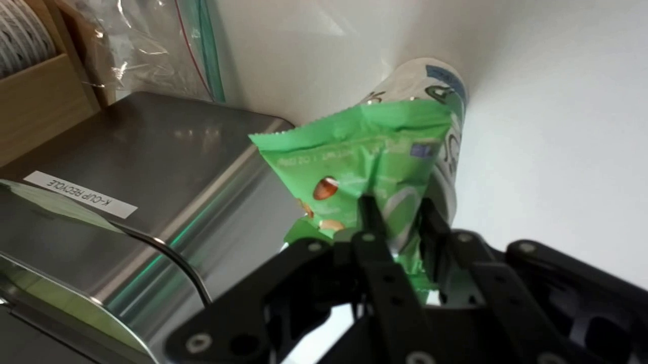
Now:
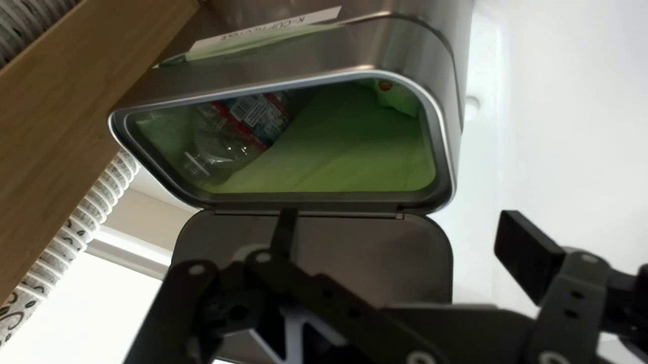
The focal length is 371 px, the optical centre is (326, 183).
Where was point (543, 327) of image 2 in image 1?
on the gripper
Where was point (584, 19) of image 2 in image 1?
hidden
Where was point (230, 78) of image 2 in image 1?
[13, 237]
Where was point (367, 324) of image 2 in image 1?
on the gripper
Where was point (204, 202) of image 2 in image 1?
[7, 296]
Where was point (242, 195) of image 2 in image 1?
[42, 303]
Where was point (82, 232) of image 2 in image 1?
out of view
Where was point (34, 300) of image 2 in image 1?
out of view
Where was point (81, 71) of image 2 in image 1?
out of view
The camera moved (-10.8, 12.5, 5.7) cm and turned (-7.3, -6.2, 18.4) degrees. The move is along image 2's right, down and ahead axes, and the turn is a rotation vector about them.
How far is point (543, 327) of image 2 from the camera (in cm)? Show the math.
Match in image 1: it moves with the camera, so can't triangulate
Depth ≈ 7.8 cm
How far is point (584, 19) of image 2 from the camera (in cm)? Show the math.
Match in image 1: hidden, so can't triangulate
Depth ≈ 33.7 cm
